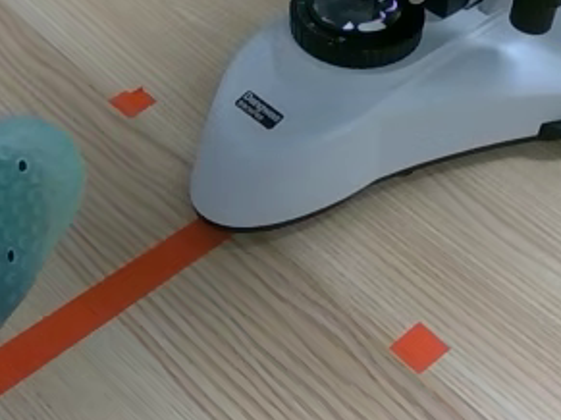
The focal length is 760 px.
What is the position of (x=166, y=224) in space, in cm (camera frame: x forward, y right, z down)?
(38.6, -5.3, 0.6)

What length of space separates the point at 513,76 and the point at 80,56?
255 mm

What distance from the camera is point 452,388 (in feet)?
1.066

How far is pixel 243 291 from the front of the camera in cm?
36.0

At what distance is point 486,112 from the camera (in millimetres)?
379

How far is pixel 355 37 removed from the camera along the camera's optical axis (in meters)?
0.346

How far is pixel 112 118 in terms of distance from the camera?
0.434m

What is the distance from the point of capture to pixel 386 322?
347mm

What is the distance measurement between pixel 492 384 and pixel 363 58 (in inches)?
6.23

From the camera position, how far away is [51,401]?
0.329m

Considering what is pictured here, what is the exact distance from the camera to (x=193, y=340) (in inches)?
13.57

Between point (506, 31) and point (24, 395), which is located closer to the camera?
point (24, 395)

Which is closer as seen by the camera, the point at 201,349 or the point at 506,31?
the point at 201,349

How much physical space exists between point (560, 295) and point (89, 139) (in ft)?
0.846

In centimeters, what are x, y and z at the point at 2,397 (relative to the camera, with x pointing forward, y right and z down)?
(33.1, -10.8, 7.4)

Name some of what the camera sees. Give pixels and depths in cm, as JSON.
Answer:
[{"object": "microscope", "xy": [432, 27], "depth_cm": 36.9}]
